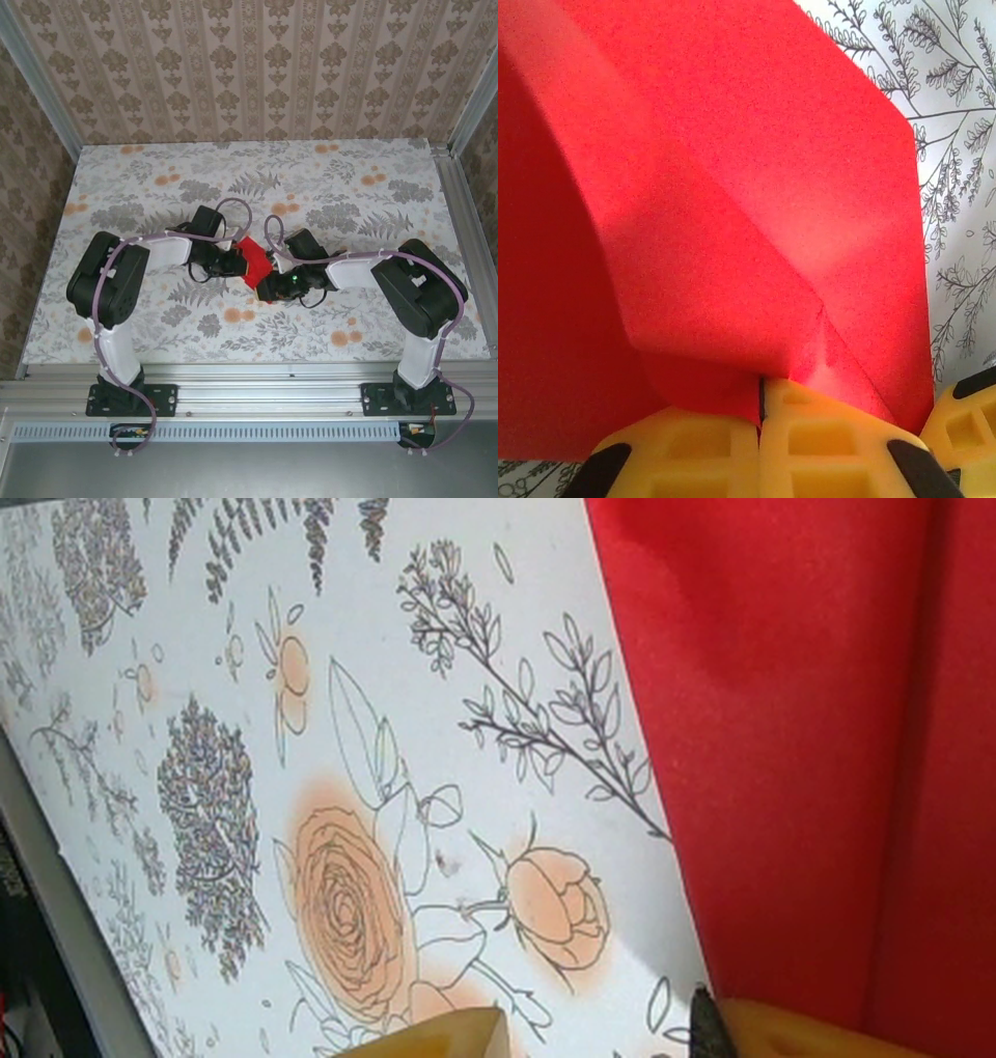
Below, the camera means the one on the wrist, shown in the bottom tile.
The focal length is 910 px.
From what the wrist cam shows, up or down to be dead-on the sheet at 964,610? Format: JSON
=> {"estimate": "up"}
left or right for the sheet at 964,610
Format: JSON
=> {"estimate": "right"}
